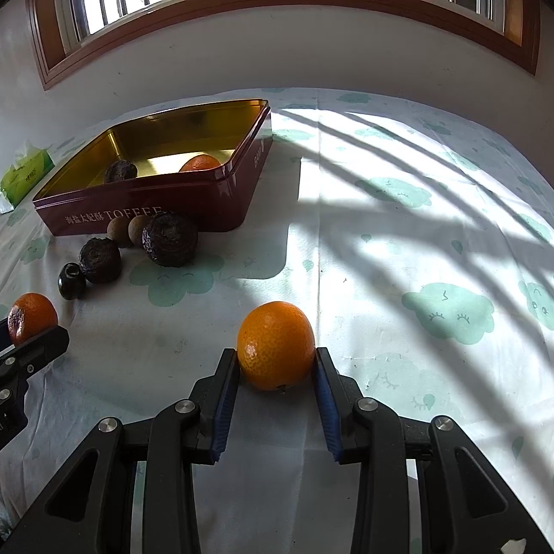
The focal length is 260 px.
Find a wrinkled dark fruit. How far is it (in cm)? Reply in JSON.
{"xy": [170, 235], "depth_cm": 15.6}
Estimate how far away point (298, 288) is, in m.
0.15
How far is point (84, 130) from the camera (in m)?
0.49
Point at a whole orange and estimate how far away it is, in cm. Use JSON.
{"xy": [276, 347], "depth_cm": 10.1}
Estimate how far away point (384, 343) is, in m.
0.13
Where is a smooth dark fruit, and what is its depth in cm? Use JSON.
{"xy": [70, 279], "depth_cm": 14.6}
